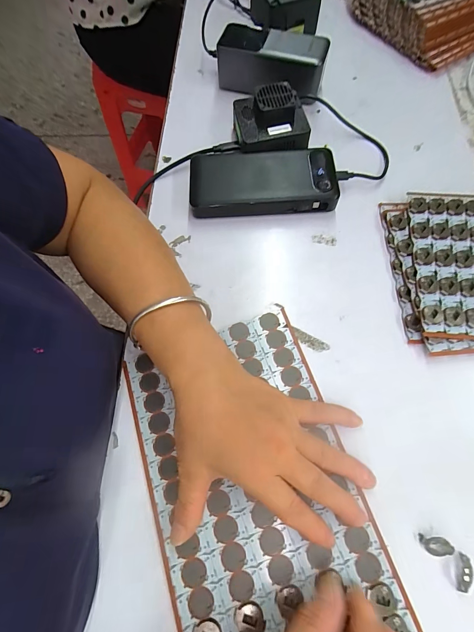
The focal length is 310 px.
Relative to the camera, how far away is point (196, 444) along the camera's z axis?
22.4cm

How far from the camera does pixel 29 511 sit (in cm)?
17.6

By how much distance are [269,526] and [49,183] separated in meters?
0.31

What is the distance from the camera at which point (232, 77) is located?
0.39m

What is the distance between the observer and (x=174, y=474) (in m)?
0.25

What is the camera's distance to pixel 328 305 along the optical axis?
30.7 centimetres

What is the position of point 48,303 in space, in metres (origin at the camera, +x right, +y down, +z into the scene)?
(-0.118, -0.008, 0.197)

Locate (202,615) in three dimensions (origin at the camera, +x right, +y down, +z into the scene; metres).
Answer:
(-0.024, 0.209, 0.220)

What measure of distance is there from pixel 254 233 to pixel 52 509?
0.945 feet

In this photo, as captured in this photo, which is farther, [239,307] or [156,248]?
[239,307]

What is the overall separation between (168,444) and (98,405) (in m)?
0.07

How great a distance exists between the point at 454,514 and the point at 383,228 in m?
0.26

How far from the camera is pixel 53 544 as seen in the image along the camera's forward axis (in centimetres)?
18.3

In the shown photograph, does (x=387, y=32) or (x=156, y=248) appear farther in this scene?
(x=387, y=32)

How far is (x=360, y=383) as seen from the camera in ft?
0.91

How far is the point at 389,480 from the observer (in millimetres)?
250

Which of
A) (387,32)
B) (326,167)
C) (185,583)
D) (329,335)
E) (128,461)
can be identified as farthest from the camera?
(387,32)

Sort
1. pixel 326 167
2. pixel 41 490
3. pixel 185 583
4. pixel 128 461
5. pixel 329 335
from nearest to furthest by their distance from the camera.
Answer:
pixel 41 490
pixel 185 583
pixel 128 461
pixel 329 335
pixel 326 167

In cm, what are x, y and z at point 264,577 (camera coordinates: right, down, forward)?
(2.0, 18.9, 22.7)

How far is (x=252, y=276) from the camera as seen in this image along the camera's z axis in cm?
31.8

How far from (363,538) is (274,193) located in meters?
0.31

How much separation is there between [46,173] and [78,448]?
197 mm

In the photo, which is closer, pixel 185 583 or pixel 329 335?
pixel 185 583
